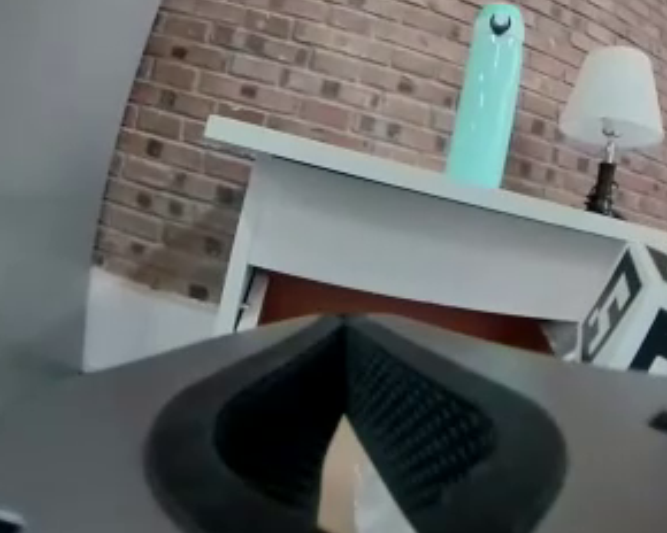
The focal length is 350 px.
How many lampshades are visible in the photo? One
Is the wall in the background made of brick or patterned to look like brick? Yes, the background wall has a brick pattern.
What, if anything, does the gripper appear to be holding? Nothing apparent
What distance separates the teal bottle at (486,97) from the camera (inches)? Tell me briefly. Approximately 12.6 inches.
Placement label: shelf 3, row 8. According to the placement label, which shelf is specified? Shelf 3
